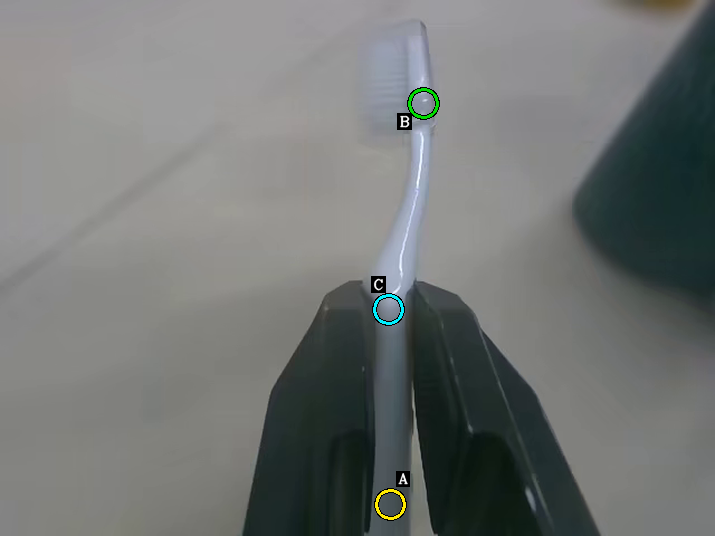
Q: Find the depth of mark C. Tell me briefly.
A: That's 8.9cm.
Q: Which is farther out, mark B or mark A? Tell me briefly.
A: Mark B is further.
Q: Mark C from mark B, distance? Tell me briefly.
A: Somewhere around 6.6cm.
